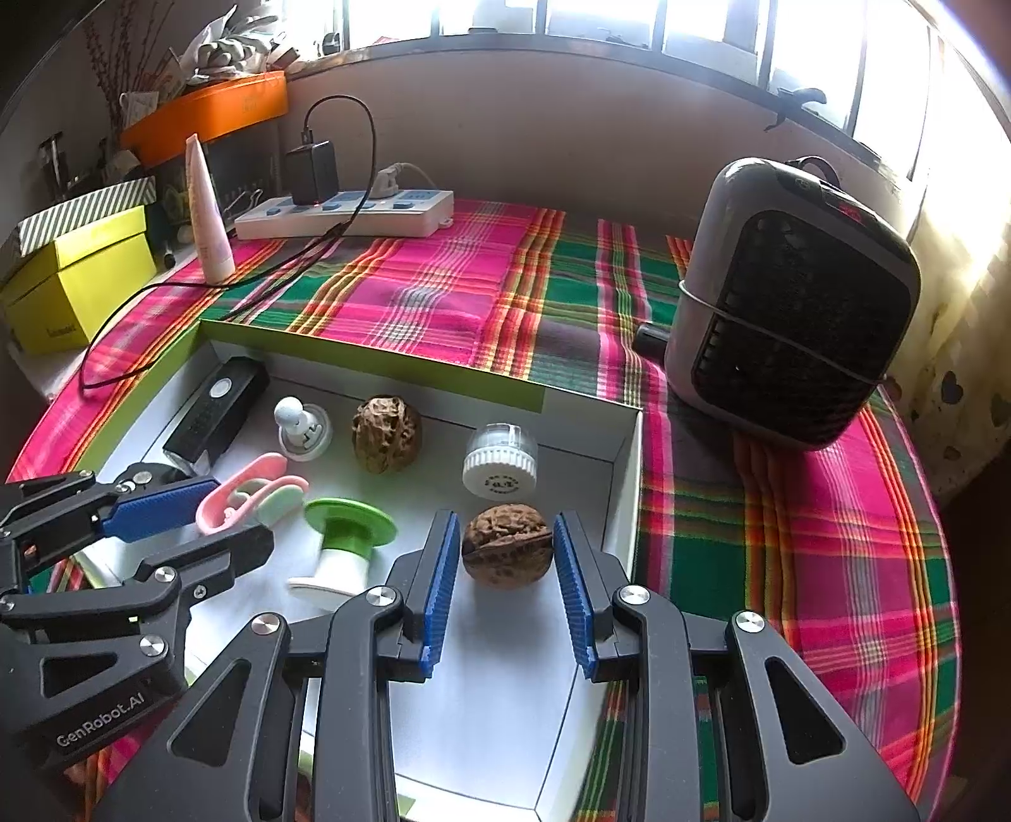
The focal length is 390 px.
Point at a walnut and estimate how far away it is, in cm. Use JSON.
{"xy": [384, 426], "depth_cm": 13.9}
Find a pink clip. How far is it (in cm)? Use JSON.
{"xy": [215, 515], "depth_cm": 12.0}
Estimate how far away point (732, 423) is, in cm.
17.5
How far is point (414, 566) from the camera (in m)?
0.092
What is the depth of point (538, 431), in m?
0.159
